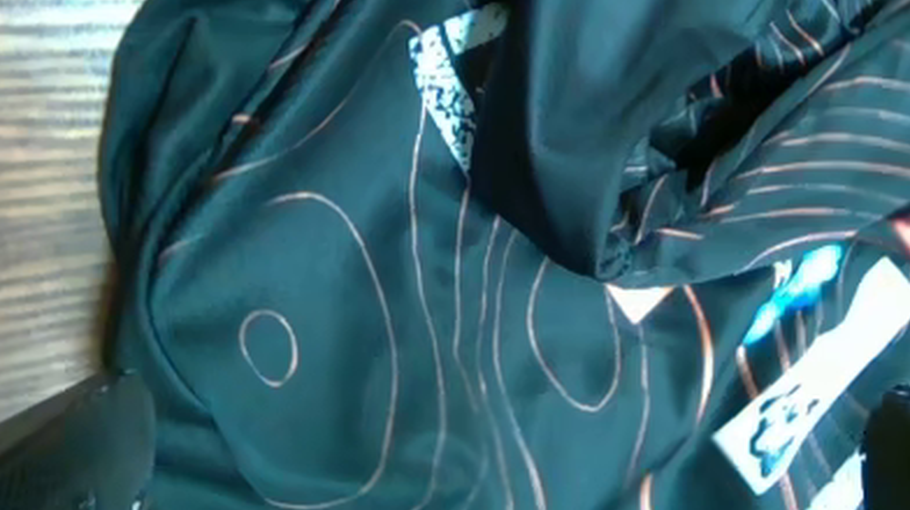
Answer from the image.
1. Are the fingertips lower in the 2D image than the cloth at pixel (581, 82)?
yes
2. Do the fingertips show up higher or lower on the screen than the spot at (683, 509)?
higher
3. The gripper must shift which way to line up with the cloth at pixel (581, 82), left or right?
right
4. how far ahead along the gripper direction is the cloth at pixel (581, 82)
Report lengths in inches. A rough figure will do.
4
